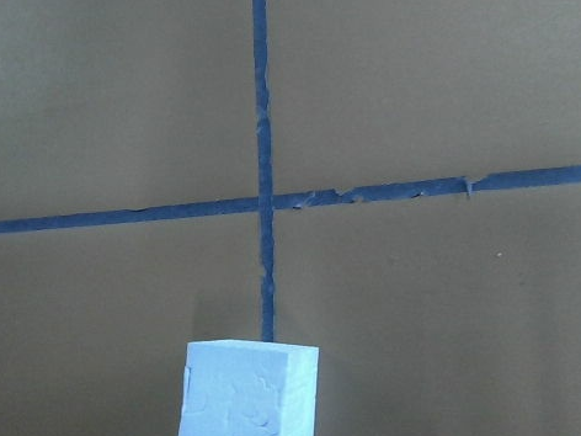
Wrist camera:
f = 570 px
pixel [252, 32] z-depth (millimeters) ... 394
pixel [345, 287] distance to camera (millimeters) ... 350
pixel [89, 302] depth (from camera) (millimeters) ... 402
pixel [409, 356] observed depth (millimeters) ... 334
pixel [320, 201] depth (millimeters) ... 362
